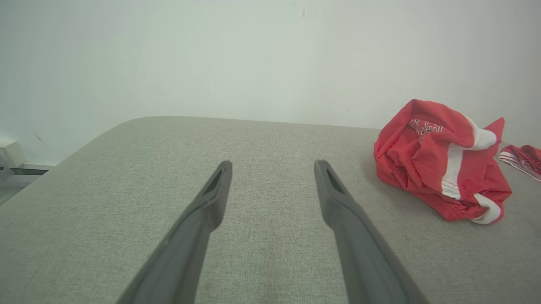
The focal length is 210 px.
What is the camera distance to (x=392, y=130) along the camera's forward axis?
0.284m

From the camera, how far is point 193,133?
400 mm

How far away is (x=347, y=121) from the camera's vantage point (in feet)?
2.236

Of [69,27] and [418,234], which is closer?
[418,234]

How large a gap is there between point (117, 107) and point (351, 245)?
78.3 centimetres

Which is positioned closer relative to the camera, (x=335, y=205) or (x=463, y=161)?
(x=335, y=205)

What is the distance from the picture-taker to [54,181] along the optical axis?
0.276m

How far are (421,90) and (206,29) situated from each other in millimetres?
675

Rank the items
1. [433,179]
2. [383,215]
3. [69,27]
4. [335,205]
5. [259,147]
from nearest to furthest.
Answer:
1. [335,205]
2. [433,179]
3. [383,215]
4. [259,147]
5. [69,27]

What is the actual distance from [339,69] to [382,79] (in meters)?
0.143

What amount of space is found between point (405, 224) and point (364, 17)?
555mm

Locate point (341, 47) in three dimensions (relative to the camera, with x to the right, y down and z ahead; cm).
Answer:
(20.0, -32.1, 57.0)

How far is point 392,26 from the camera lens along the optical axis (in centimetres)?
54.7

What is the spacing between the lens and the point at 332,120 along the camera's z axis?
2.225 ft

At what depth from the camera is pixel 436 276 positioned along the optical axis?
0.196 meters

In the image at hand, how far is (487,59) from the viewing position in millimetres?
590

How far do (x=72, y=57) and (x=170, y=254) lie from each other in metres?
0.799

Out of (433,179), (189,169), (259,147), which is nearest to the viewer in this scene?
(433,179)

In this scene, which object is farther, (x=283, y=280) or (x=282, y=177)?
(x=282, y=177)

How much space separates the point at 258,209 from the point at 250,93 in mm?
466

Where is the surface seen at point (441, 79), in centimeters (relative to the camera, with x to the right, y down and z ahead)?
(53.8, -25.7, 61.9)

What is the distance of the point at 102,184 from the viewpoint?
26.7cm

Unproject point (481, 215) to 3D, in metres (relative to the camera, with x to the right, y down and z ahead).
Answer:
(0.259, 0.069, 0.237)
